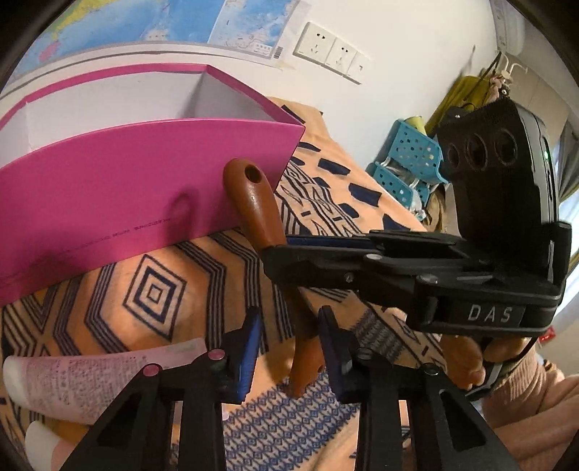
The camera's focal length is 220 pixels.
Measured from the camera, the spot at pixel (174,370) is 2.6 inches away.
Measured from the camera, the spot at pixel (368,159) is 32.0 inches away.
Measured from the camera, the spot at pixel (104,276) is 4.8 inches away.
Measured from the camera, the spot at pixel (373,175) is 34.5 inches away.
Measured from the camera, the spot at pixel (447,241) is 4.6 inches away.
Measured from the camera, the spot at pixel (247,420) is 4.2 inches away.
